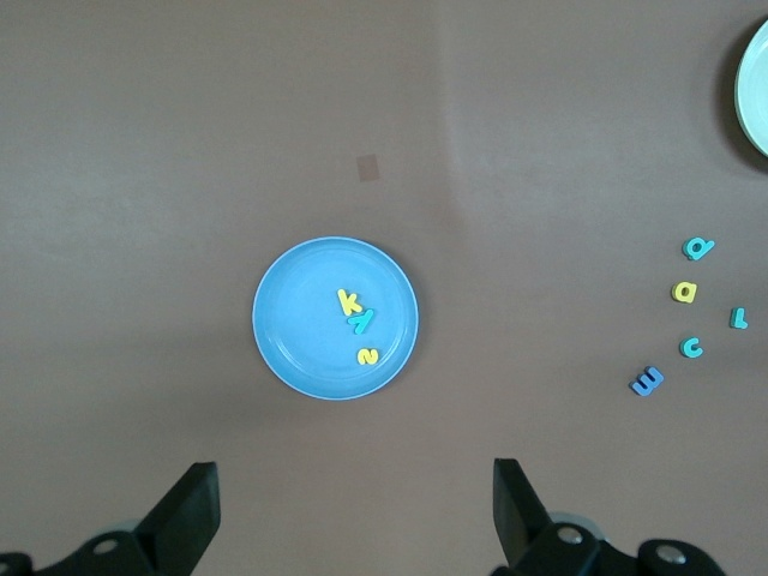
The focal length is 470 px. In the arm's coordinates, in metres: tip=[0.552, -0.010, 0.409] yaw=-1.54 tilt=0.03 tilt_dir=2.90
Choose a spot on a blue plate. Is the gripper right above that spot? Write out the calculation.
Blue plate: pixel (310, 342)
Going straight down, the gripper lands at: (382, 303)
Gap right in the picture ≈ -0.091 m
Gap up in the picture ≈ -0.047 m
Picture right, in the arm's axes = (cos(yaw), sin(yaw)) = (cos(-1.54), sin(-1.54)) = (0.031, -1.000)
Picture up, in the arm's axes = (-sin(yaw), cos(yaw)) = (1.000, 0.031)
Move = gap right · picture right + gap up · picture up = -0.091 · (0.031, -1.000) + (-0.047) · (1.000, 0.031) = (-0.050, 0.090) m
Target = tip + move = (0.552, -0.010) + (-0.050, 0.090) = (0.502, 0.080) m
Length of the move = √((-0.050)² + 0.090²) = 0.103 m
Lined up (within 0.02 m)? 0.103 ≥ 0.02, so no
